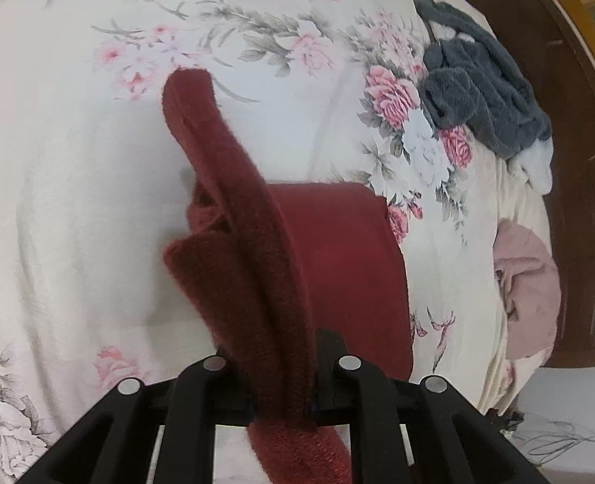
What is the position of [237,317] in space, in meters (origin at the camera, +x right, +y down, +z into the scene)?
(-0.018, 0.023, 0.083)

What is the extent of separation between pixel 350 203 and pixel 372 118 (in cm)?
16.9

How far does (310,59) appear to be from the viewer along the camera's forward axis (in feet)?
1.277

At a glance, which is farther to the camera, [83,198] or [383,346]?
[383,346]

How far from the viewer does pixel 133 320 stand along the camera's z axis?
0.243 metres

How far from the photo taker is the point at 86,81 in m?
0.236

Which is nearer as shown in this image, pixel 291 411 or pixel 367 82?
pixel 291 411

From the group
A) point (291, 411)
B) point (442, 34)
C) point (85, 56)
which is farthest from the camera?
point (442, 34)

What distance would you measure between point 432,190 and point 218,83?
1.328 feet

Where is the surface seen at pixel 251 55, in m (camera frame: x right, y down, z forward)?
(-0.064, -0.278, 0.347)

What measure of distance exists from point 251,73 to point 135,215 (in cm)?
25.2

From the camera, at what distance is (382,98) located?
445 mm

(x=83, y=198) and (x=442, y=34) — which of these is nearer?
(x=83, y=198)

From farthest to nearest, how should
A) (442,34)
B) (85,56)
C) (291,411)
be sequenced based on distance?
(442,34) → (85,56) → (291,411)

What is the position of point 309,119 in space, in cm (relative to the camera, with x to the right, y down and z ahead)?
(1.8, -17.7, 37.8)

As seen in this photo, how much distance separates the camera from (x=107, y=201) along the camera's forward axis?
24.9 cm

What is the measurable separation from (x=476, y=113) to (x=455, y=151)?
0.130 meters

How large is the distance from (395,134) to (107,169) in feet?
1.457

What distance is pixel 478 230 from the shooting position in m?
0.547

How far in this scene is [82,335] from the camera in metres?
0.212

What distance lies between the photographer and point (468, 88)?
1.531ft

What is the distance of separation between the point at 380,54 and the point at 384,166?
0.856 ft

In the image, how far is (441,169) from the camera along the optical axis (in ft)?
1.624
